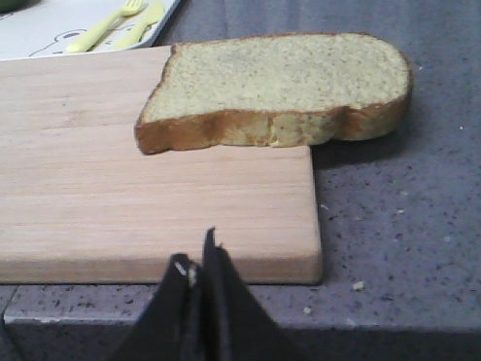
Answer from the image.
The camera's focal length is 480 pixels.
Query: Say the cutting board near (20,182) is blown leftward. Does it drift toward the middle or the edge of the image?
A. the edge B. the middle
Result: A
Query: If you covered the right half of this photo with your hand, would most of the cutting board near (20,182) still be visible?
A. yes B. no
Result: A
